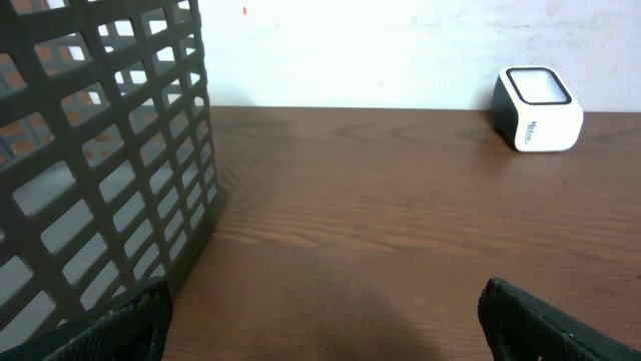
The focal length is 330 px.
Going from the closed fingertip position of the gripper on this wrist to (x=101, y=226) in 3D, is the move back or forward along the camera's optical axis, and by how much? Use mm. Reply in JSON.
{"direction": "forward", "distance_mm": 69}

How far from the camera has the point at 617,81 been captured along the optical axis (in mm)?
541

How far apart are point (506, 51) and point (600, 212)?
0.981 feet

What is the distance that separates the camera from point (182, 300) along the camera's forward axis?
0.28 m

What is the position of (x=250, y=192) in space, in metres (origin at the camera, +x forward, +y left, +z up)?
(0.403, 0.089, -0.014)

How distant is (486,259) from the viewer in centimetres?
30.8

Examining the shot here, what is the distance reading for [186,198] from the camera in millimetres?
261

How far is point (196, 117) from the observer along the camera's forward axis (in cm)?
25.4

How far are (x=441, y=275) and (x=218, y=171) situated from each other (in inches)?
12.02

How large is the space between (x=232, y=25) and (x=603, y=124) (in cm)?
63.4

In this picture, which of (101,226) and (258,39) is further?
(258,39)

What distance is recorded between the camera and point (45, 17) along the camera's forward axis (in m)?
0.12

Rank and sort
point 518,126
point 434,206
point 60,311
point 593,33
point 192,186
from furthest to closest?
point 593,33 > point 518,126 > point 434,206 > point 192,186 > point 60,311

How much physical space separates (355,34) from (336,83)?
0.09 m

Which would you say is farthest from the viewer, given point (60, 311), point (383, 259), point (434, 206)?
point (434, 206)

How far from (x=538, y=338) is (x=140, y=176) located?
0.20m

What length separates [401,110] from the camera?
58.9 cm

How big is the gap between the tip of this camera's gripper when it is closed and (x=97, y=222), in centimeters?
13.1

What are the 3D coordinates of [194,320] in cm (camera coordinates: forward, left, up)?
(26.4, 10.4, -11.4)

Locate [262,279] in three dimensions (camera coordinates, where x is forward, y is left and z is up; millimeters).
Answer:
(296, 54, -89)

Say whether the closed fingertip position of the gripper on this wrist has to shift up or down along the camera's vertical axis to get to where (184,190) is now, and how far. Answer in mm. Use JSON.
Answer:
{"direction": "up", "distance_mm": 27}

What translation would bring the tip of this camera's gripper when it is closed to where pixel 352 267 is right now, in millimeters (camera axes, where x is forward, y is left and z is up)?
(208, -28, -47)

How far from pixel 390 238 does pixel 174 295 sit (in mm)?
206

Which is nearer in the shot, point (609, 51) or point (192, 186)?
point (192, 186)

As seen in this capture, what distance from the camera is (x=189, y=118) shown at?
242 mm

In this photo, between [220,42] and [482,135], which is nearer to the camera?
[482,135]

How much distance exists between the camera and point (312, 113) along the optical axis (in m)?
0.59
